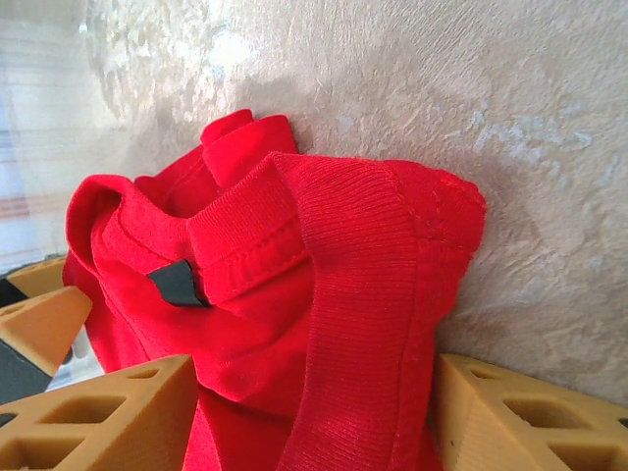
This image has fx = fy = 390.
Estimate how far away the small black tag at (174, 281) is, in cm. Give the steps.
True size ≈ 1.4 cm
Edge pixels: (166, 266), (187, 306)
Size in the image = √((187 - 166)² + (306 - 266)²) = 45 px
Depth = focal length × true size / size in the image = 390 × 1.4 / 45 = 12.1 cm
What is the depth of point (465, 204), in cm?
7.3
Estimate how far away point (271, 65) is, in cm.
11.5
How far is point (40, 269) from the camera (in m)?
0.265
